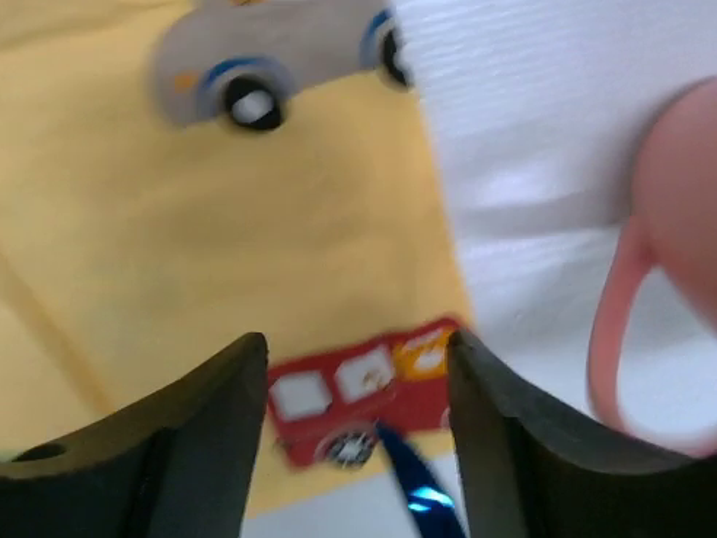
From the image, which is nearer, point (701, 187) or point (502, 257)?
point (701, 187)

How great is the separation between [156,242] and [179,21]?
0.068 metres

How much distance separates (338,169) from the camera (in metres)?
0.184

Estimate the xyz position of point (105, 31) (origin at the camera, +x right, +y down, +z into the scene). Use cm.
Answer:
(-7.1, -6.7, 16.2)

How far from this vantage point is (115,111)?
0.560 ft

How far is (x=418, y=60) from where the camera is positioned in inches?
6.80

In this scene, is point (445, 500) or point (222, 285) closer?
point (222, 285)

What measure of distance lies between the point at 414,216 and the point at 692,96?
94 millimetres

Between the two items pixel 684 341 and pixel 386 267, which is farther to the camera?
pixel 684 341

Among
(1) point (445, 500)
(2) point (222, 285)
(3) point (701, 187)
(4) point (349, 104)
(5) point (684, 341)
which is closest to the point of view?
(3) point (701, 187)

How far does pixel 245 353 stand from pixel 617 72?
0.145 meters

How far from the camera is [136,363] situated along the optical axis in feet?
0.677

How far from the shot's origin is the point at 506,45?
0.571 feet

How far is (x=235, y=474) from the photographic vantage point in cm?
10.0

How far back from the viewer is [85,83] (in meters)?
0.167

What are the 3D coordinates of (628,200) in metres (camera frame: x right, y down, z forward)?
(0.094, -0.024, 0.196)

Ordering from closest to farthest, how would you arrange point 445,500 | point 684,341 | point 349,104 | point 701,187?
point 701,187 → point 349,104 → point 684,341 → point 445,500

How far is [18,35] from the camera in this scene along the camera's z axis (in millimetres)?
160

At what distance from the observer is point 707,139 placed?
151mm

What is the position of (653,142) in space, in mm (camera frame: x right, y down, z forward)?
(92, -40, 176)

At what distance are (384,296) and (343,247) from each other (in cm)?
2.4

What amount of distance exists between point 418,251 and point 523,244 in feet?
0.123

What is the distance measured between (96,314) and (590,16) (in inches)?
7.33
